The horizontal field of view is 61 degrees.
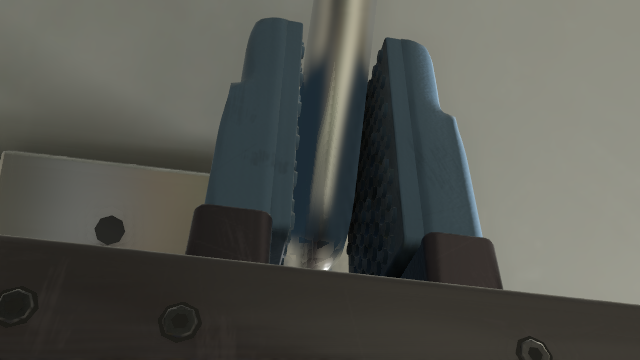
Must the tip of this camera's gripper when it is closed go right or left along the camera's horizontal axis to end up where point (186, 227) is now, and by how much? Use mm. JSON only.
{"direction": "left", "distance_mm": 43}

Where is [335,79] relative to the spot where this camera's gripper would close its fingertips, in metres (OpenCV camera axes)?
(0.002, -0.001, -0.012)

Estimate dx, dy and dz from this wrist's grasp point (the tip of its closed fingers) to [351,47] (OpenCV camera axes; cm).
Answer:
(0.5, -0.8, -1.1)

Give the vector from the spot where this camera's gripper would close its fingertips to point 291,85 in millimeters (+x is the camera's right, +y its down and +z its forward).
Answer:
(-7, 3, -29)

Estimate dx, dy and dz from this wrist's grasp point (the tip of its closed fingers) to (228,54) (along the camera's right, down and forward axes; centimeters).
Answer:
(-3.2, -2.1, 5.2)

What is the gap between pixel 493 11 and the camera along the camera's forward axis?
0.198 m

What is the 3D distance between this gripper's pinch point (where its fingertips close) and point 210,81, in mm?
64

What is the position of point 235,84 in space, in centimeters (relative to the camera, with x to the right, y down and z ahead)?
(-1.5, -1.7, 9.8)

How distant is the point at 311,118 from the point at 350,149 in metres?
0.011

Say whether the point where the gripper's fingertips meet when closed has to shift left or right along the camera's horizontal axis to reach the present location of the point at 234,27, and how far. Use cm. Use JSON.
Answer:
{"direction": "left", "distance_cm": 3.1}

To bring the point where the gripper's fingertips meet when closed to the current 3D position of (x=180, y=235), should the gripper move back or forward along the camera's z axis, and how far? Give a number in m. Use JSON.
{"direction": "forward", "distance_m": 0.037}

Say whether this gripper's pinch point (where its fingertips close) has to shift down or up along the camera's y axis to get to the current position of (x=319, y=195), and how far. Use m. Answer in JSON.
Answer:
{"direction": "down", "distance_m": 0.024}

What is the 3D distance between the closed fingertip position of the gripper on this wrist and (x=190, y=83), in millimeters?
67

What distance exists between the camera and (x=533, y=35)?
0.653 feet

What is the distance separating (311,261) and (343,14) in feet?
0.179

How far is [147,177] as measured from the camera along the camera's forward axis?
0.168 meters

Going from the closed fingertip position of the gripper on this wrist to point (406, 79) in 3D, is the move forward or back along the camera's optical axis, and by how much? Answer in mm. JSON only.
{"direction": "back", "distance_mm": 22}

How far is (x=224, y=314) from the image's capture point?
0.208 ft

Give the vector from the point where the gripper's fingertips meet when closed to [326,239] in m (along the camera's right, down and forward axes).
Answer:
(0.000, 0.033, -0.014)
